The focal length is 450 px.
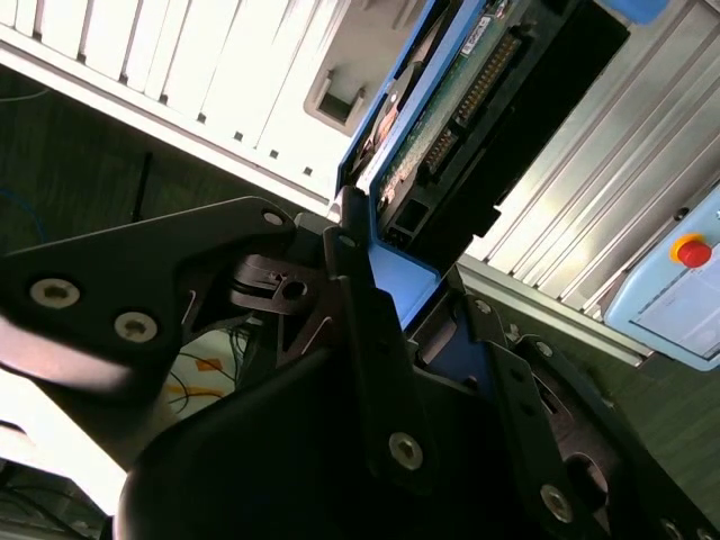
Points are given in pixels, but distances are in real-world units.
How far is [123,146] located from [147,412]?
1.429 m

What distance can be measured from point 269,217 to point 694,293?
1.941ft

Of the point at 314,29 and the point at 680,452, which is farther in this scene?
the point at 680,452

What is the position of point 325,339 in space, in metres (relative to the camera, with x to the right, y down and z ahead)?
(-0.007, 0.016, 0.097)

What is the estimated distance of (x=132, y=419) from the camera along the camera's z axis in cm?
6.9

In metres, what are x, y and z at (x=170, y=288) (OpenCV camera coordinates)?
(-0.034, 0.004, 0.079)

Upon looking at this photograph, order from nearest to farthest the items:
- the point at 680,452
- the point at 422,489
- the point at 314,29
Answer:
the point at 422,489, the point at 314,29, the point at 680,452

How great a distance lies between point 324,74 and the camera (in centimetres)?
41.8

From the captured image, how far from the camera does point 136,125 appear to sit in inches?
17.84

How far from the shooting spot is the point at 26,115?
4.071 feet

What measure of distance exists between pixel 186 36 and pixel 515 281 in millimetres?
452

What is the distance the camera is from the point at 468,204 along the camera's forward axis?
130 millimetres

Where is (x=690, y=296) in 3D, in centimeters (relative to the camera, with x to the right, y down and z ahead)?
(39.7, 3.5, 52.8)

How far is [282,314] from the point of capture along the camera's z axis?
0.392 ft

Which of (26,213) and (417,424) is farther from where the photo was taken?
(26,213)

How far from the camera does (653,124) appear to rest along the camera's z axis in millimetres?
457

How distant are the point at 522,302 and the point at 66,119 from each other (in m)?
1.321

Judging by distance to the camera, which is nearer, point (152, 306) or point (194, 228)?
point (152, 306)

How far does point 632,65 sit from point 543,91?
1.353ft

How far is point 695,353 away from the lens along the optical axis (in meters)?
0.587

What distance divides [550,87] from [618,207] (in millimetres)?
467

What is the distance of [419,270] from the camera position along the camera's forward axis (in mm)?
138

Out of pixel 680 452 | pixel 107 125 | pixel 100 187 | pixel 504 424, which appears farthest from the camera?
pixel 680 452
